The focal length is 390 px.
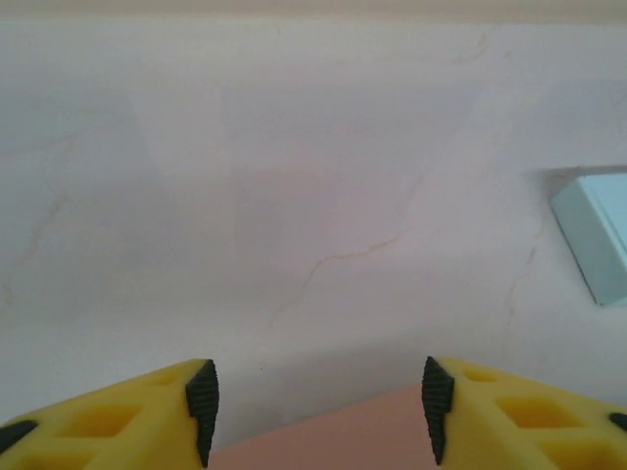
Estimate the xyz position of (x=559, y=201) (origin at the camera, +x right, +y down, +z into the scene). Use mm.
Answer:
(218, -29, 339)

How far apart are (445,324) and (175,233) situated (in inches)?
8.56

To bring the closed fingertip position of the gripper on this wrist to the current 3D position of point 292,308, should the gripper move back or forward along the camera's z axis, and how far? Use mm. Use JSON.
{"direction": "forward", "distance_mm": 189}

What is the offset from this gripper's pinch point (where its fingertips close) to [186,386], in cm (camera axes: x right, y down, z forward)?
(-2.7, -0.5, -1.8)

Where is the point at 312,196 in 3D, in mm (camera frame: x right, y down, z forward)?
(-2, -32, 326)

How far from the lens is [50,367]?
0.246 metres

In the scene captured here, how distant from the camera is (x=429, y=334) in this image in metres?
0.286

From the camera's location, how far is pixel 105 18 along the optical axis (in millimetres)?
388

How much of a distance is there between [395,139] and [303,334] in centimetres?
20.3

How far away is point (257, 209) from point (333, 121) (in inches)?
4.68

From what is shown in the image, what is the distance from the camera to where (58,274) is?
0.893 feet

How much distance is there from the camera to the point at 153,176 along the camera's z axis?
316 mm

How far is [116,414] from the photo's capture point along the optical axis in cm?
7.2

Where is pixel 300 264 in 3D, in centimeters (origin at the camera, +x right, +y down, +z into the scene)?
(-1.1, 2.3, 29.8)

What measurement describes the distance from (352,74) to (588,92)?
0.894 feet

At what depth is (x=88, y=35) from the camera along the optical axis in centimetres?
37.5

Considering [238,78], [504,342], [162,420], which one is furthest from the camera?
[238,78]

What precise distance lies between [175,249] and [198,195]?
0.163 feet

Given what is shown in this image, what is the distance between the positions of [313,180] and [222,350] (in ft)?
0.515

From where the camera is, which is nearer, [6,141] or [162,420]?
[162,420]

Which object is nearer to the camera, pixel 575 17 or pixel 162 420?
pixel 162 420

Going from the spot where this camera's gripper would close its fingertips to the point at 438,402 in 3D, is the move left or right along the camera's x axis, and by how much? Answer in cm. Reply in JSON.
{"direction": "right", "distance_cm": 2.5}

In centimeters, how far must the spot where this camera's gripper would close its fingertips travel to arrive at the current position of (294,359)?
18.2

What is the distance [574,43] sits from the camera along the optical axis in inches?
18.38

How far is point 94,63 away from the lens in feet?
1.185

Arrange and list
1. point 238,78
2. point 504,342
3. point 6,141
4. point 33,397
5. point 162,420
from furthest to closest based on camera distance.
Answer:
point 238,78 > point 6,141 > point 504,342 > point 33,397 > point 162,420

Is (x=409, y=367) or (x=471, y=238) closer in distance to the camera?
(x=409, y=367)
